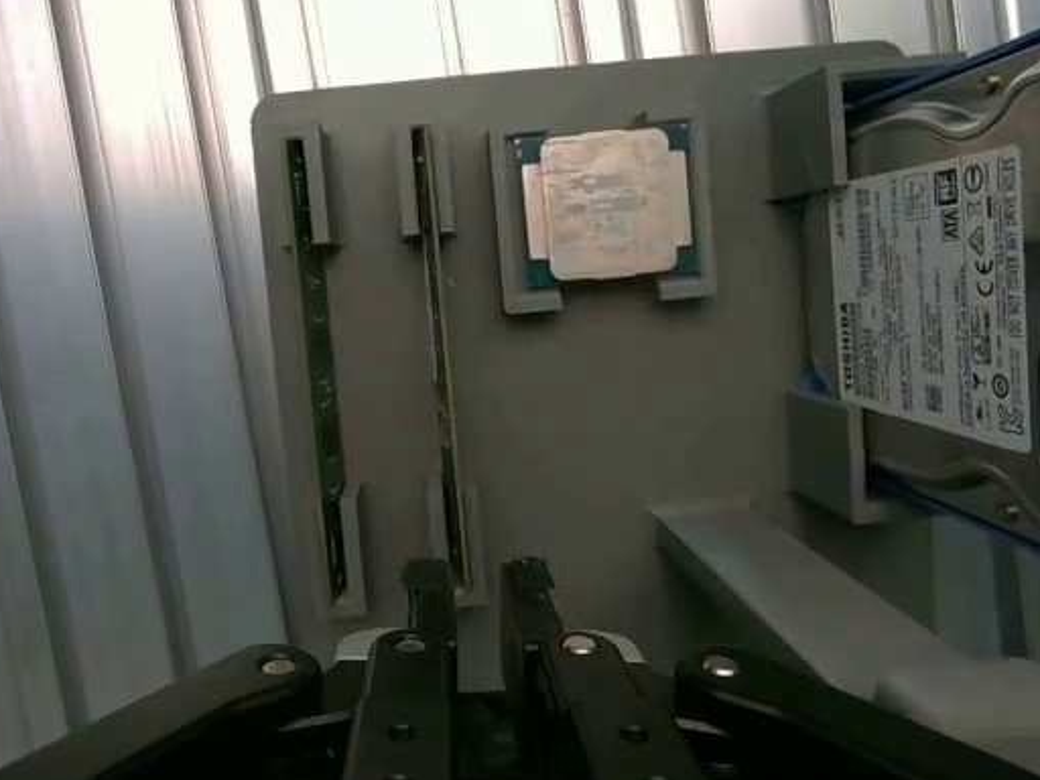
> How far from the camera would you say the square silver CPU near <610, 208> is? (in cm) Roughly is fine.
24 centimeters
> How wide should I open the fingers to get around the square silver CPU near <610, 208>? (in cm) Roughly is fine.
4 centimeters
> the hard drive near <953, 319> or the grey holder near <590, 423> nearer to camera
The hard drive
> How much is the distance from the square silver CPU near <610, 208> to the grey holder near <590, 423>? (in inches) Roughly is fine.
3 inches
